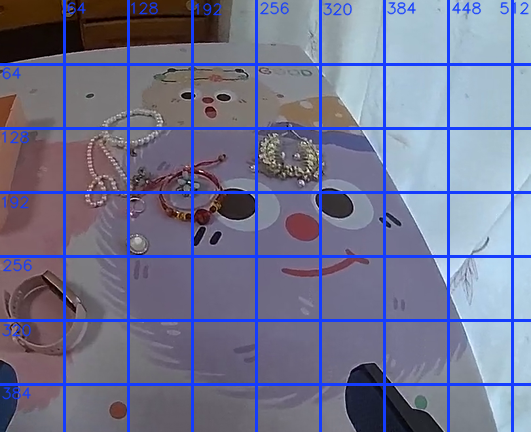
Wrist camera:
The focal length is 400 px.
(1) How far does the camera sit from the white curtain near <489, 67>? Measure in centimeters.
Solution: 27.8
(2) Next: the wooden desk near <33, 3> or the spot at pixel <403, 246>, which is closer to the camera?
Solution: spot at pixel <403, 246>
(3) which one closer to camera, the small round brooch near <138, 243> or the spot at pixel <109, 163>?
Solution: small round brooch near <138, 243>
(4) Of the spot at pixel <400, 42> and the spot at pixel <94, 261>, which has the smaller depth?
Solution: spot at pixel <94, 261>
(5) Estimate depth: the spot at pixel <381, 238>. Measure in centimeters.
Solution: 39.1
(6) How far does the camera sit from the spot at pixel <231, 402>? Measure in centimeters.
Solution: 26.4
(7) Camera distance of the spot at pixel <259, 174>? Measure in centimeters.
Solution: 42.0
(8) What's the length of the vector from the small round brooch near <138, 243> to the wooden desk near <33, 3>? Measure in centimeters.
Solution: 91.4
